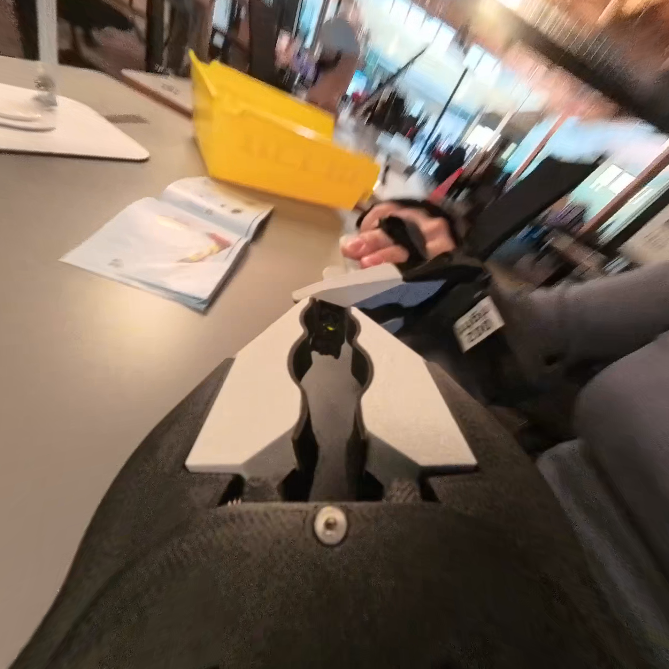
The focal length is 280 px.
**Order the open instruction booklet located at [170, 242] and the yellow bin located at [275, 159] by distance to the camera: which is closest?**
Going with the open instruction booklet.

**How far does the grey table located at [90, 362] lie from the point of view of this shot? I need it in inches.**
That's 6.6 inches.

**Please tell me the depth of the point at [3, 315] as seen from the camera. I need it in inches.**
6.5 inches.

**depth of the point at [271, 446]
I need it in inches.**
It's 2.7 inches away.

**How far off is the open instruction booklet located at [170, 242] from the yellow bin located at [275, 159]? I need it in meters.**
It comes to 0.257 meters.

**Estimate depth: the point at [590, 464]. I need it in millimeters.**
Maybe 287 millimeters.

